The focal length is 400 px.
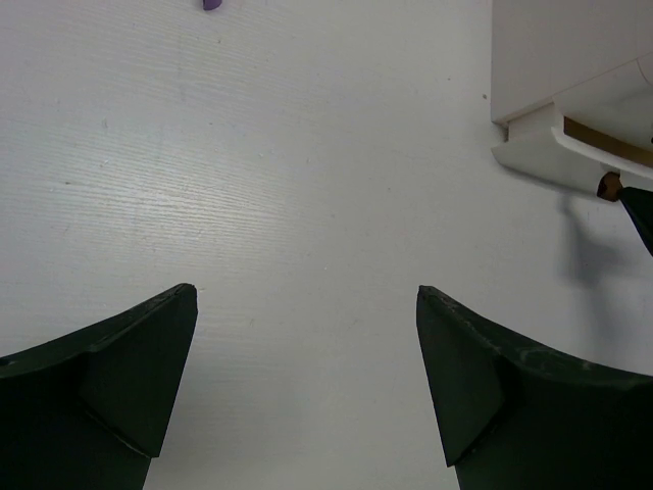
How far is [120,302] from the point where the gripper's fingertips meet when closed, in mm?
204

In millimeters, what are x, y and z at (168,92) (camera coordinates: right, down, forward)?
(-121, -126, 320)

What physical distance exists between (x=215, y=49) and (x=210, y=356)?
0.26 metres

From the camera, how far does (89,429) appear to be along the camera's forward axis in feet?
0.27

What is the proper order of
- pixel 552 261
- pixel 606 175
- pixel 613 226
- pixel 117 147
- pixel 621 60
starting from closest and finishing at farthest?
pixel 117 147, pixel 621 60, pixel 606 175, pixel 552 261, pixel 613 226

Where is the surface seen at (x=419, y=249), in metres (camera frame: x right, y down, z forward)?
(0.104, 0.001, 0.415)

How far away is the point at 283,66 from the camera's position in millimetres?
364

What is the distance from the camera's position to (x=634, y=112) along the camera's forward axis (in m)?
0.39

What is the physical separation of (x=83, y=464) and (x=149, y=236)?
246 millimetres

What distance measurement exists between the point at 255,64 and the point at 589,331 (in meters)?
0.52

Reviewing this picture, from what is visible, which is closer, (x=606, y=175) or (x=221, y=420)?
(x=221, y=420)

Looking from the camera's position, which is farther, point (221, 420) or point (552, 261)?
point (552, 261)

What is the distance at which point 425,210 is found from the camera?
0.42 meters

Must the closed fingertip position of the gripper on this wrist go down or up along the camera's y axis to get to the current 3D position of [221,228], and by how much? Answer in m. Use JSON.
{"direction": "up", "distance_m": 0.034}

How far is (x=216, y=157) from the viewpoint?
1.092 ft

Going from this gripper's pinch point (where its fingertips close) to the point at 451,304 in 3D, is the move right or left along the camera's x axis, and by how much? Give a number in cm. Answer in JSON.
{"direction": "right", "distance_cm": 4.5}

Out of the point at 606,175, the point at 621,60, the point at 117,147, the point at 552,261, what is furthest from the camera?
the point at 552,261

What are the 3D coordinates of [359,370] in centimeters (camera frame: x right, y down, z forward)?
(3.8, 11.3, 37.5)

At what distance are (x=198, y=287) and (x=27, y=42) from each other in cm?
21.2

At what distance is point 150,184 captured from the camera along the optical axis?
1.014 feet

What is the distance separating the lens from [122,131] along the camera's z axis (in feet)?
1.00

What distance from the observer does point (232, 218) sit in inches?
13.17

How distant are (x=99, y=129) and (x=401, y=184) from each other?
27.5cm

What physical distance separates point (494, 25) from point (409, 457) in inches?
19.80

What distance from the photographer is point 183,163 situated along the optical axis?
321 mm

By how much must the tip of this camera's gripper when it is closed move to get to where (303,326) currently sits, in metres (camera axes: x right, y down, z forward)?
(-0.008, 0.051, 0.205)
